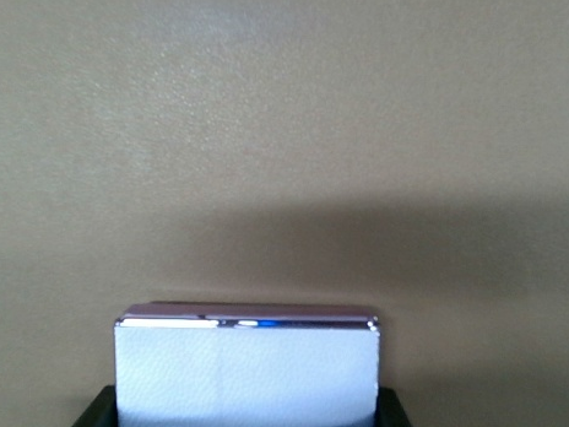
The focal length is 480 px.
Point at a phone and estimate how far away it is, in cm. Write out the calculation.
Position in the image: (245, 401)
Edges: (118, 413), (373, 413)
Span in the image = 373 - 118 = 255 px
Physical span ≈ 7.2 cm
Depth = focal length × physical span / span in the image = 480 × 7.2 / 255 = 13.6 cm
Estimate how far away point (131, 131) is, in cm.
14.3
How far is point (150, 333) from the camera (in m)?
0.131
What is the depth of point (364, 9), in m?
0.135
